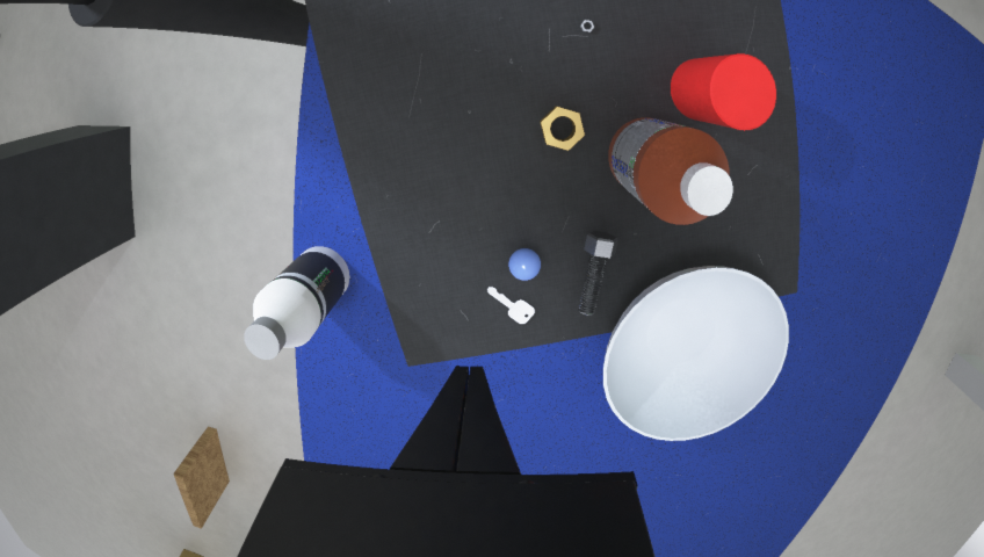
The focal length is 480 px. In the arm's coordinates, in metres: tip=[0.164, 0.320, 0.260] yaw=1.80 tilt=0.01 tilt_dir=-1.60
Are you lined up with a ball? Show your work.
Ball: pixel (525, 263)
Spot straight below the gripper: (493, 199)
Error right in the image ≈ 0.029 m
Error up in the image ≈ -0.049 m
Image right, in the arm's axes = (cos(yaw), sin(yaw)) = (cos(1.80), sin(1.80)) = (-0.227, 0.974)
Image up, in the arm's axes = (-sin(yaw), cos(yaw)) = (-0.974, -0.227)
Move = error right × image right + error up × image up = 0.029 × (-0.227, 0.974) + (-0.049) × (-0.974, -0.227) = (0.041, 0.039) m
Goal = tip + move = (0.164, 0.320) + (0.041, 0.039) = (0.205, 0.359) m
Distance to move = √(0.041² + 0.039²) = 0.057 m
Lined up (within 0.02 m)? 0.057 ≥ 0.02, so no
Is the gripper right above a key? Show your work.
Key: pixel (514, 306)
Spot straight below the gripper: (493, 199)
Error right in the image ≈ 0.021 m
Error up in the image ≈ -0.102 m
Image right, in the arm's axes = (cos(yaw), sin(yaw)) = (cos(1.80), sin(1.80)) = (-0.227, 0.974)
Image up, in the arm's axes = (-sin(yaw), cos(yaw)) = (-0.974, -0.227)
Move = error right × image right + error up × image up = 0.021 × (-0.227, 0.974) + (-0.102) × (-0.974, -0.227) = (0.095, 0.044) m
Goal = tip + move = (0.164, 0.320) + (0.095, 0.044) = (0.259, 0.364) m
Distance to move = √(0.095² + 0.044²) = 0.105 m
Lined up (within 0.02 m)? 0.105 ≥ 0.02, so no
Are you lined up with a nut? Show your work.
Nut: pixel (572, 137)
Spot straight below the gripper: (493, 199)
Error right in the image ≈ 0.065 m
Error up in the image ≈ 0.058 m
Image right, in the arm's axes = (cos(yaw), sin(yaw)) = (cos(1.80), sin(1.80)) = (-0.227, 0.974)
Image up, in the arm's axes = (-sin(yaw), cos(yaw)) = (-0.974, -0.227)
Move = error right × image right + error up × image up = 0.065 × (-0.227, 0.974) + 0.058 × (-0.974, -0.227) = (-0.071, 0.050) m
Goal = tip + move = (0.164, 0.320) + (-0.071, 0.050) = (0.093, 0.370) m
Distance to move = √((-0.071)² + 0.050²) = 0.087 m
Lined up (within 0.02 m)? 0.087 ≥ 0.02, so no
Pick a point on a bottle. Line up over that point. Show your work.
Bottle: pixel (671, 170)
Spot straight below the gripper: (493, 199)
Error right in the image ≈ 0.115 m
Error up in the image ≈ 0.051 m
Image right, in the arm's axes = (cos(yaw), sin(yaw)) = (cos(1.80), sin(1.80)) = (-0.227, 0.974)
Image up, in the arm's axes = (-sin(yaw), cos(yaw)) = (-0.974, -0.227)
Move = error right × image right + error up × image up = 0.115 × (-0.227, 0.974) + 0.051 × (-0.974, -0.227) = (-0.076, 0.100) m
Goal = tip + move = (0.164, 0.320) + (-0.076, 0.100) = (0.088, 0.420) m
Distance to move = √((-0.076)² + 0.100²) = 0.126 m
Lined up before moving (within 0.02 m)? 0.126 ≥ 0.02, so no
